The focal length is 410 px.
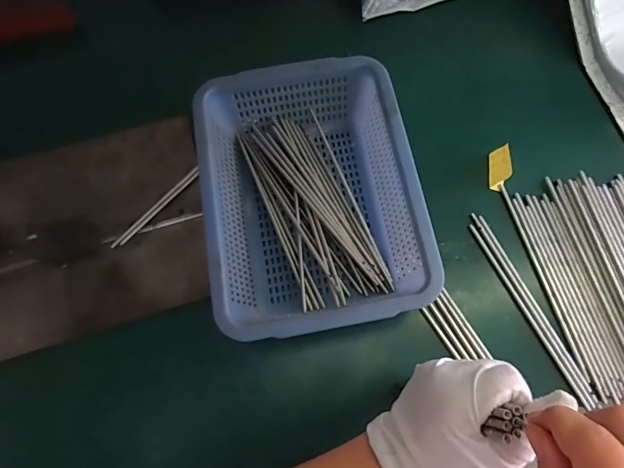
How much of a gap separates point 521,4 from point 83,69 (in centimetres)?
74.0

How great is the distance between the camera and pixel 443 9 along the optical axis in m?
0.687

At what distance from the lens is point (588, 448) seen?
0.546ft

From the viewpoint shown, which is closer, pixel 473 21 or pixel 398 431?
pixel 398 431

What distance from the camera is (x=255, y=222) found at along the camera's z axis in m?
0.530

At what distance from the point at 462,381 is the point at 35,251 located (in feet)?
1.541

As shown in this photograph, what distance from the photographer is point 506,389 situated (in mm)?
237

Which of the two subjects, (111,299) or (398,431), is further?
(111,299)

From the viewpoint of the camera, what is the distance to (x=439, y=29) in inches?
27.61

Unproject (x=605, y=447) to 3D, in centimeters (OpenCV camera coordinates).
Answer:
(12.0, 8.7, 16.4)

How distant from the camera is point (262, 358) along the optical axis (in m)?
0.478

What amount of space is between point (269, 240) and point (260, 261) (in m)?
0.029

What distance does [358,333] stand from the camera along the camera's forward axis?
489 mm

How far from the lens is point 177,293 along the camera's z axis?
47.9cm

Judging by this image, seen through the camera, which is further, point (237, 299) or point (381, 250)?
point (381, 250)

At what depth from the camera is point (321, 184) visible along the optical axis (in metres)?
0.527

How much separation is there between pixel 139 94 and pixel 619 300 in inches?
36.93

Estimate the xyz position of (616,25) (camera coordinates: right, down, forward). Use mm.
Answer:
(412, -283, 543)

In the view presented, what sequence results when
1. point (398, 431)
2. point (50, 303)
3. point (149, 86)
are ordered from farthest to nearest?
point (149, 86) → point (50, 303) → point (398, 431)

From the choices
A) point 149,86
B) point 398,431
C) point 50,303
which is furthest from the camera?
point 149,86

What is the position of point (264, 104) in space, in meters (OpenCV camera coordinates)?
(-0.059, -0.161, 0.516)

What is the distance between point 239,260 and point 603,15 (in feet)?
1.898

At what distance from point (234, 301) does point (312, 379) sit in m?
0.137
